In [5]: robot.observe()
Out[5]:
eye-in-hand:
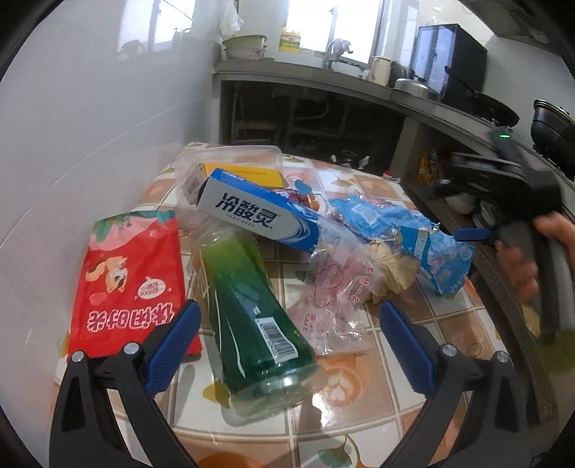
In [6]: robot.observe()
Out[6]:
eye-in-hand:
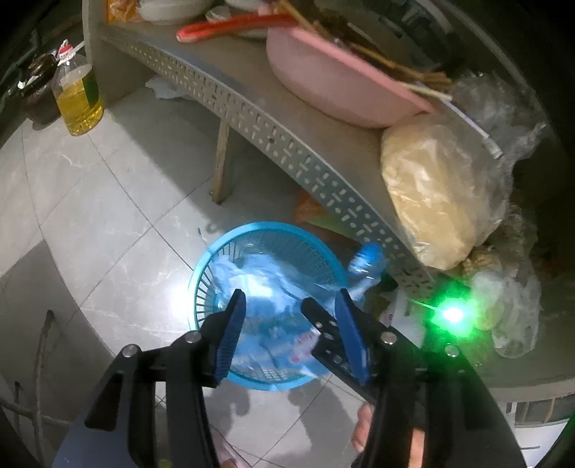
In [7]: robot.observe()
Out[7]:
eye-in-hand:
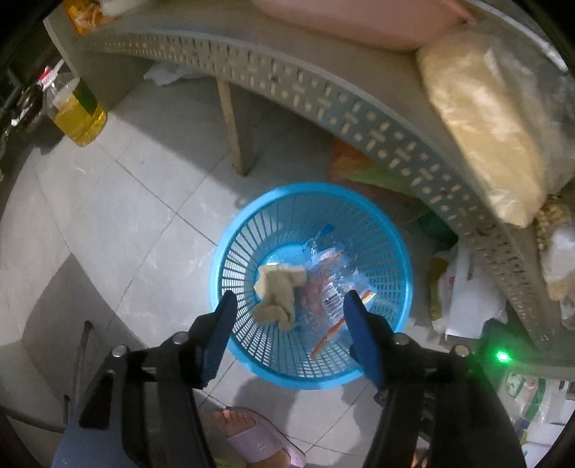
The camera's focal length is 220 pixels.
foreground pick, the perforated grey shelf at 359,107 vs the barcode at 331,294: The perforated grey shelf
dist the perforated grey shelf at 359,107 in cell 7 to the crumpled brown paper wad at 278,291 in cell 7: 300mm
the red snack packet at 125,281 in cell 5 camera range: 191mm
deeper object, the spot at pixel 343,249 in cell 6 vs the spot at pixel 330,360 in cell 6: The spot at pixel 343,249 in cell 6
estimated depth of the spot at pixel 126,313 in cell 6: 387mm
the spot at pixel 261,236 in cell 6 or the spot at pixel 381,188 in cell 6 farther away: The spot at pixel 261,236 in cell 6
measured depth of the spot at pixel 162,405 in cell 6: 351mm
